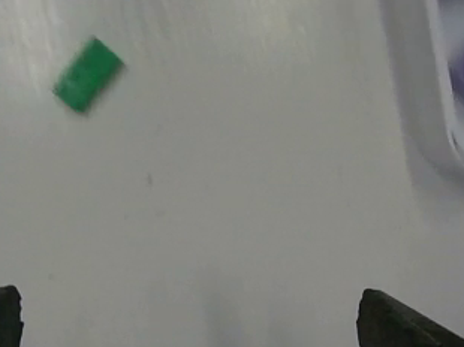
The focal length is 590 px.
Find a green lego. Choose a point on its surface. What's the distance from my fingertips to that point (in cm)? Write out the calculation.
Where the fingertips would meet: at (186, 301), depth ~ 14.9 cm
Green lego: at (89, 75), depth ~ 26.9 cm
Forward = object depth - fingertip depth = 26.9 - 14.9 = 12.0 cm
Right of the fingertips ~ -4.9 cm
Down from the fingertips ~ -8.9 cm
Distance = sqrt(forward**2 + right**2 + down**2) = sqrt(12.0**2 + (-4.9)**2 + (-8.9)**2) = 15.7 cm
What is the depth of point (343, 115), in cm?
27.5
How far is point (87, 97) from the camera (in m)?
0.271
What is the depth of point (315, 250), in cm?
28.4
